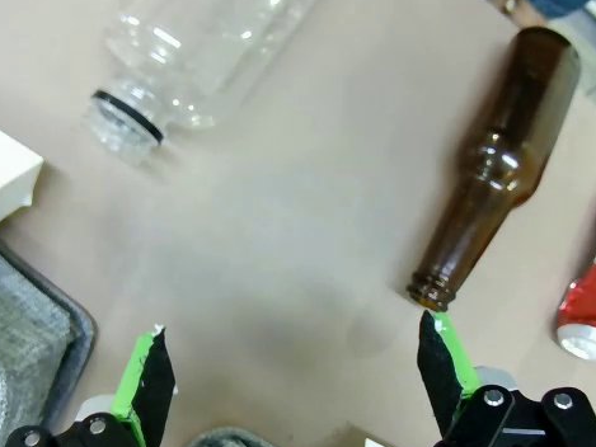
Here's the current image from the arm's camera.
Question: Which one is more distant from the lens: pixel (526, 429) or pixel (193, 222)?
Answer: pixel (193, 222)

Question: What's the camera depth reading for pixel (301, 216)?
Answer: 25.1 centimeters

Question: depth of pixel (489, 349)
Answer: 24.5 centimeters

Question: Estimate depth: pixel (287, 394).
Answer: 23.6 centimeters

Question: How far is pixel (371, 257) from where the picture was taken?
Answer: 24.9 centimeters

Question: what depth is pixel (146, 287) at
Answer: 24.1 centimeters

Question: Using depth, how far is pixel (489, 349) from pixel (371, 257)?
Answer: 8.9 centimeters

